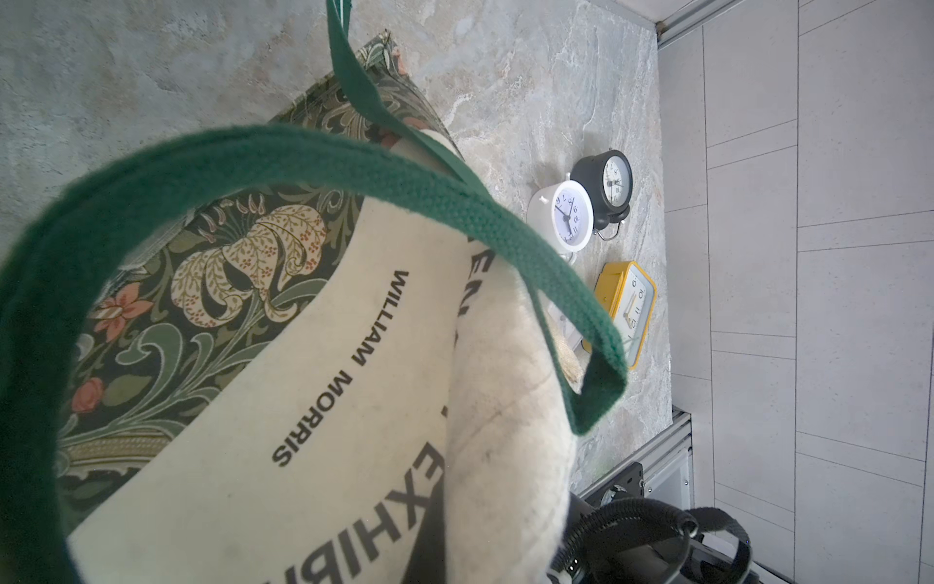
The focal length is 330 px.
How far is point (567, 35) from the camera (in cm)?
46.5
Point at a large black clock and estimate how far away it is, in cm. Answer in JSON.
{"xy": [601, 173], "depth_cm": 45.4}
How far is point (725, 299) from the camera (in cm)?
60.6
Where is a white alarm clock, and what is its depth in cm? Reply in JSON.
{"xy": [559, 215], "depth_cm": 43.8}
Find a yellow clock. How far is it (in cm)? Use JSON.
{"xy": [624, 290], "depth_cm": 52.2}
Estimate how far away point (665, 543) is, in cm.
19.6
